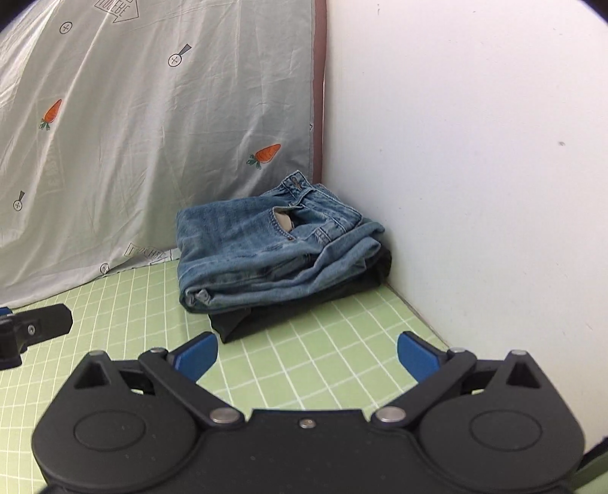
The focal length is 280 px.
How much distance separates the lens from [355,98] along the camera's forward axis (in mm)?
389

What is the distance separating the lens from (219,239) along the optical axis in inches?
15.94

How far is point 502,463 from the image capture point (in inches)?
1.36

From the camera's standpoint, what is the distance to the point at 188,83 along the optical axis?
373 millimetres

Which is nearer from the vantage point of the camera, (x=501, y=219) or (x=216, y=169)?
(x=501, y=219)

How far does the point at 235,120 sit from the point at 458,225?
39.1cm

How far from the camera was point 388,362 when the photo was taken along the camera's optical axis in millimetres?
328

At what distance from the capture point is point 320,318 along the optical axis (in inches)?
15.74

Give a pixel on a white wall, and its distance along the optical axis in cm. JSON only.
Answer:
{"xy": [475, 152], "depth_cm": 23.1}

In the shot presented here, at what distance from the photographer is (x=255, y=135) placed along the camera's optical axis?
1.521ft

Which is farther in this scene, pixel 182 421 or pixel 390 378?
pixel 390 378

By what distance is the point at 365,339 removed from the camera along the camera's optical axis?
36.3 cm

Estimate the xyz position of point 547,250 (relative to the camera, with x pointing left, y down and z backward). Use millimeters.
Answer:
(-205, -14, -182)

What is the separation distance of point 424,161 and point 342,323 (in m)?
0.24

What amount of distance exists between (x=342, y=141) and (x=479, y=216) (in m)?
0.30

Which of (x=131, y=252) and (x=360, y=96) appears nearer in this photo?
(x=360, y=96)

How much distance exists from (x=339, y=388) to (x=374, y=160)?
32.0 cm

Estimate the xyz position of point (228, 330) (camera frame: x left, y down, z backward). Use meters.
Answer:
(0.107, 0.083, -0.353)
